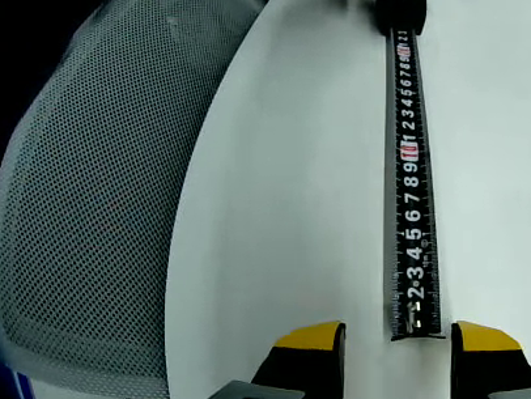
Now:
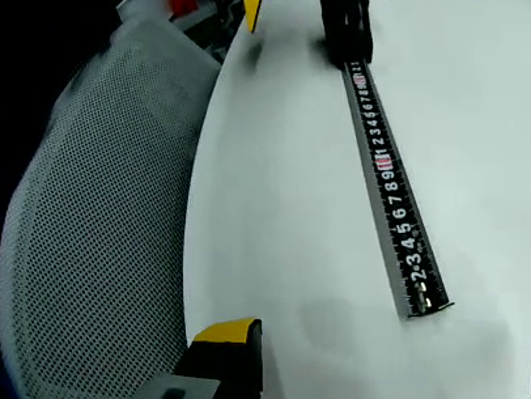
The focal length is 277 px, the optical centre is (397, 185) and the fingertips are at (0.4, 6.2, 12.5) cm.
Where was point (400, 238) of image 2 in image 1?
[407, 245]
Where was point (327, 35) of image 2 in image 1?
out of view
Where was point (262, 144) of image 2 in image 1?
[285, 100]
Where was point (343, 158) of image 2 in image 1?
[367, 134]
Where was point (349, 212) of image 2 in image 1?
[359, 199]
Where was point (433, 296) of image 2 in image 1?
[425, 320]
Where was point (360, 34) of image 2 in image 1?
[414, 2]
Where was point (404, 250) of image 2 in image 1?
[408, 260]
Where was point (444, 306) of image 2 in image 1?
[433, 335]
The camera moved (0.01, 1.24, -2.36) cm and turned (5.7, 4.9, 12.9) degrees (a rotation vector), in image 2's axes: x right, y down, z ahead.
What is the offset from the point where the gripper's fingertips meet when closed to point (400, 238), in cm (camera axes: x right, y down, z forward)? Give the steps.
Match in image 1: (407, 245)
Lens distortion: small
With the camera's turn undone = (407, 245) rotated by (-5.7, -4.9, -12.9) degrees = (400, 273)
Parallax in y = 273 - 238 = 35 px
Pixels from centre = 273 - 185 = 88 px
Depth = (focal length × move down - pixels from centre × move ahead) / parallax = (277 × 1.24 - 88 × (-2.36)) / 35 = (343.48 - (-207.68)) / 35 = 551.16 / 35 = 15.7 cm
Right of the camera = (x - centre x) × depth / focal length = (400 - 397) × 15.7 / 277 = 0.2 cm
Down from the camera = (y - centre y) × depth / focal length = (238 - 185) × 15.7 / 277 = 3.0 cm
Offset = (right, down, depth) - fingertips = (0.2, 3.0, 15.7) - (0.4, 6.2, 12.5) = (-0.2, -3.2, 3.2) cm
If I closed now, would that point be between the fingertips? no
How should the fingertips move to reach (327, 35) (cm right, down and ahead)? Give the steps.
Match in image 1: out of view, so can't triangulate
Depth by eye ≈ 25.6 cm
Right of the camera ≈ -7.4 cm
Down from the camera ≈ -15.8 cm
Offset = (right, down, depth) - fingertips = (-7.4, -15.8, 25.6) - (0.4, 6.2, 12.5) = (-7.8, -22.0, 13.1) cm
If I closed now, would that point be between the fingertips? no
